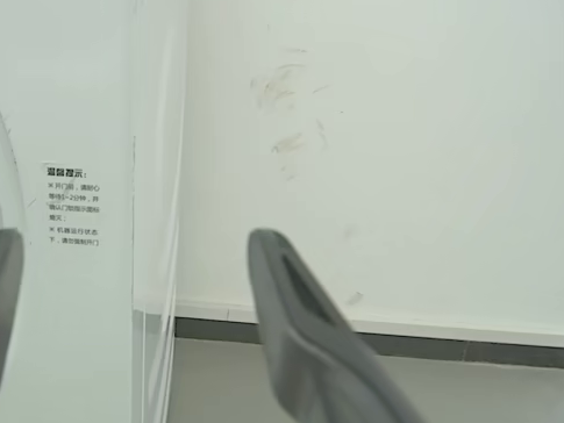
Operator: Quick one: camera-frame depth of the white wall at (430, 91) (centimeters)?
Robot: about 92.4 cm
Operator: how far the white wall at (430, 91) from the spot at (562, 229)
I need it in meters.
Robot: about 0.307 m
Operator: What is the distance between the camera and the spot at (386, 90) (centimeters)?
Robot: about 91.8 cm
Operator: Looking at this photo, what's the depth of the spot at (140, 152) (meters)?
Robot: about 0.318 m
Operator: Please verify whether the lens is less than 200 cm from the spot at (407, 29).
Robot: yes
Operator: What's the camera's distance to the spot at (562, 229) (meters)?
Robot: about 1.019 m
